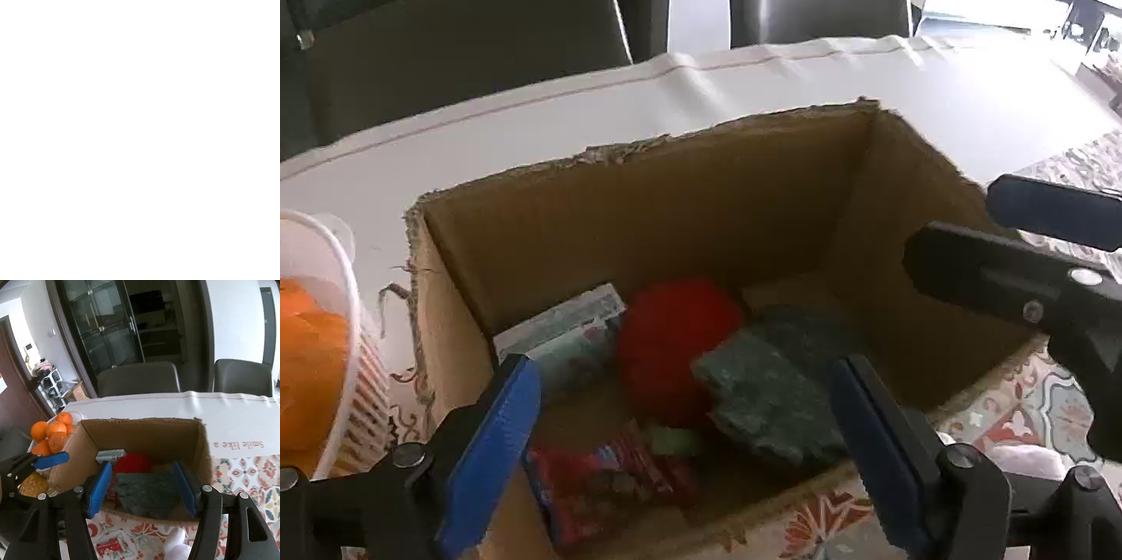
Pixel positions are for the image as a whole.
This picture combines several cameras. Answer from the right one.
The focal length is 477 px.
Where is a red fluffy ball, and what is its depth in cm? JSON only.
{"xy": [680, 347], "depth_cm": 21.4}
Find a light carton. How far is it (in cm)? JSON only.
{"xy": [567, 331], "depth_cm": 22.8}
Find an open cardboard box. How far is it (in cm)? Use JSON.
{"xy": [659, 208], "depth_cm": 22.1}
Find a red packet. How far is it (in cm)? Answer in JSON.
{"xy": [606, 482], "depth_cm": 21.5}
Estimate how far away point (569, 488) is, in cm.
21.2
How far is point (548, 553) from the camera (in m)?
0.184
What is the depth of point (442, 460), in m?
0.072
